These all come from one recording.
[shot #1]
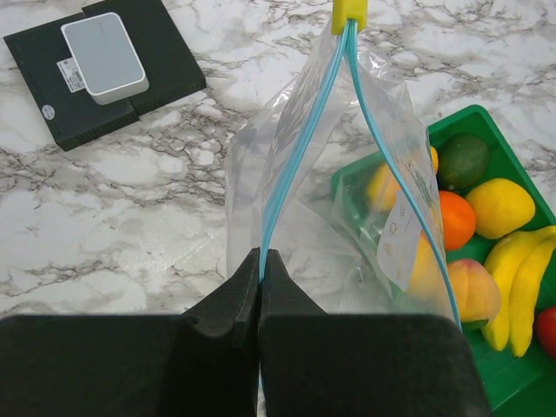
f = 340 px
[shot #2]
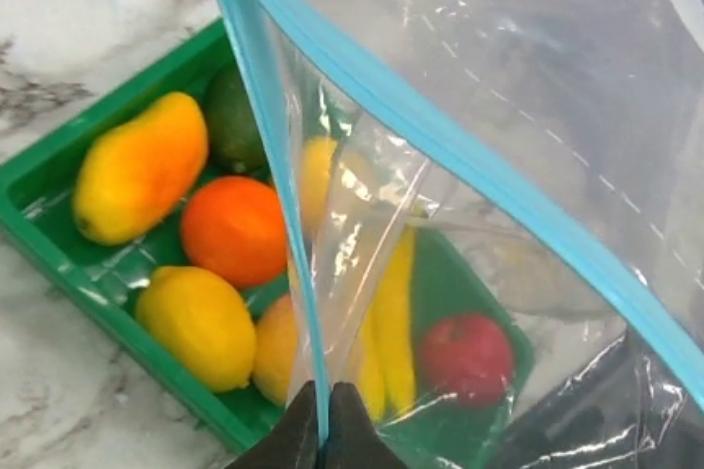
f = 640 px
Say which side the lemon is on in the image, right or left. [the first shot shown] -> right
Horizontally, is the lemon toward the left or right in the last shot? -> left
